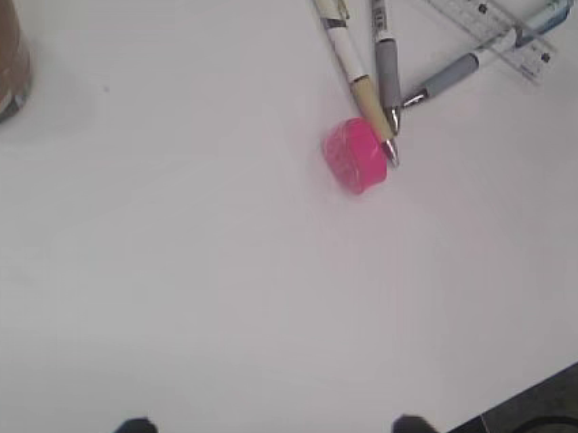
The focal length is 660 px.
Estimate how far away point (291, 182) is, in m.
0.383
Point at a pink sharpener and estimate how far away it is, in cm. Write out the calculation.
Location: (350, 148)
Edges: (340, 125), (370, 186)
Span in pixels = √((370 − 340)² + (186 − 125)²) = 68 px
Real span ≈ 3.7 cm
Distance = focal length × real span / span in pixels = 660 × 3.7 / 68 = 35.9 cm
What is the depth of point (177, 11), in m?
0.377
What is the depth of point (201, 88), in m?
0.376
